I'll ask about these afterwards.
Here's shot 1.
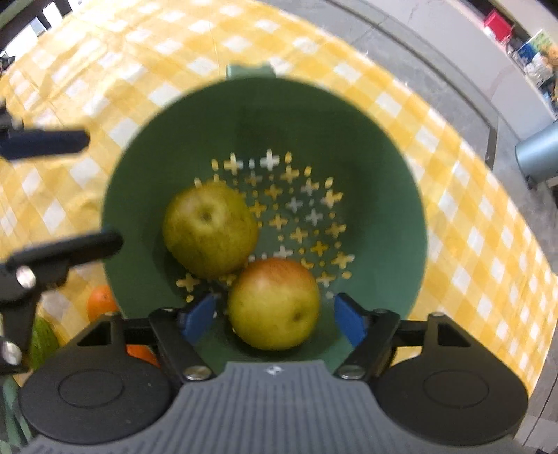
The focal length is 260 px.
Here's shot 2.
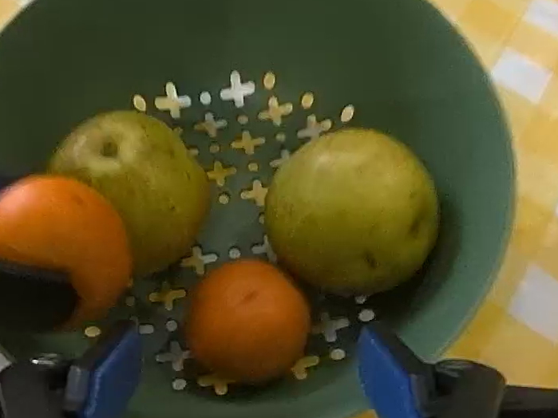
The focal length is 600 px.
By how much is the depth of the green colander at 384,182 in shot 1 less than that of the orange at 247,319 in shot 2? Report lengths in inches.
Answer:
1.3 inches
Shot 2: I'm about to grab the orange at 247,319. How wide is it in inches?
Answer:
around 1.7 inches
